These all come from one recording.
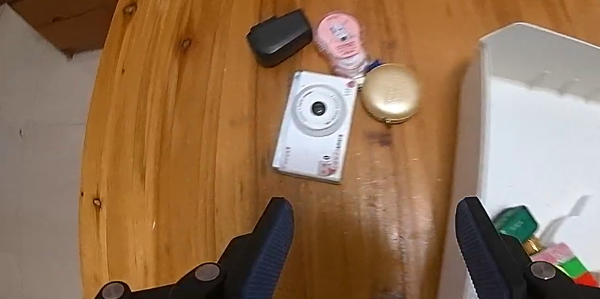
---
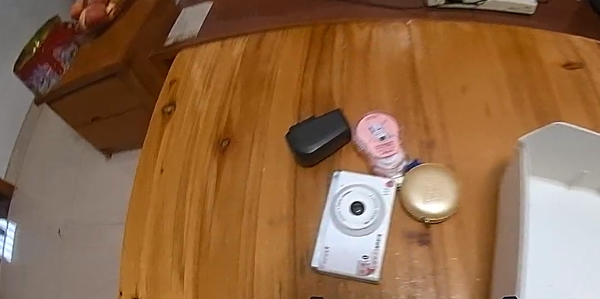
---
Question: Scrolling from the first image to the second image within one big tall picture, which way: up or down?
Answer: up

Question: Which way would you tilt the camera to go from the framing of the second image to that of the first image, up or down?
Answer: down

